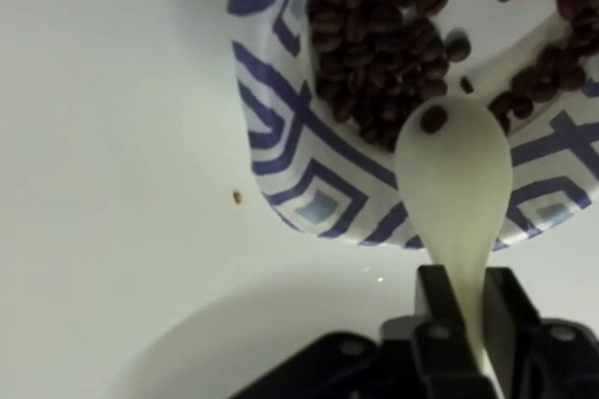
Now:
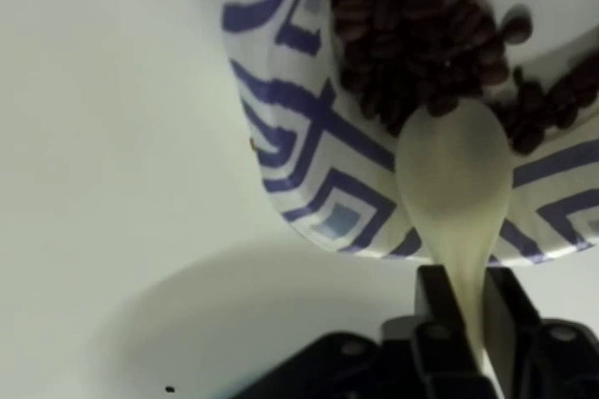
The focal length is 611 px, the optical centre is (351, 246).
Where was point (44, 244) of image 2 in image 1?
[63, 303]
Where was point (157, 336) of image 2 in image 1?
[168, 380]
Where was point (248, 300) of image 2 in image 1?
[247, 334]
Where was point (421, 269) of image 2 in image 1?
moved
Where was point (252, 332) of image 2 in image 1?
[253, 365]
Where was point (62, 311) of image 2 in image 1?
[81, 365]
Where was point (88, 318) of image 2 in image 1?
[104, 370]
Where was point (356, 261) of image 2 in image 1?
[339, 285]
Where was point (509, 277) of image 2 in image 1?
on the gripper
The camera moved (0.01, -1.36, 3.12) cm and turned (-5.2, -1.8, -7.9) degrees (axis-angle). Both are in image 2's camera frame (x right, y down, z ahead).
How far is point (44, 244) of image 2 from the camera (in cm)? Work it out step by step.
In image 1: (63, 303)
Lens distortion: small
Corrected for the turn = (63, 303) rotated by (5.2, 1.8, 7.9) degrees = (85, 209)
Shift in x = 85 - 44 = 41 px
Pixels from centre = 85 - 351 = -266 px
Depth = (focal length * move right - pixels from centre * move ahead) / shift = (611 * 0.01 - (-266) * 3.12) / 41 = (6.11 - (-829.92)) / 41 = 836.03 / 41 = 20.4 cm
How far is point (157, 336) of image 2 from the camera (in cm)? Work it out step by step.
In image 1: (168, 380)
Lens distortion: small
Corrected for the turn = (168, 380) rotated by (5.2, 1.8, 7.9) degrees = (179, 298)
Shift in y = 298 - 336 = -38 px
Pixels from centre = 298 - 246 = 52 px
Depth = (focal length * move down - pixels from centre * move ahead) / shift = (611 * (-1.36) - 52 * 3.12) / (-38) = (-830.96 - 162.24) / (-38) = -993.2 / (-38) = 26.1 cm
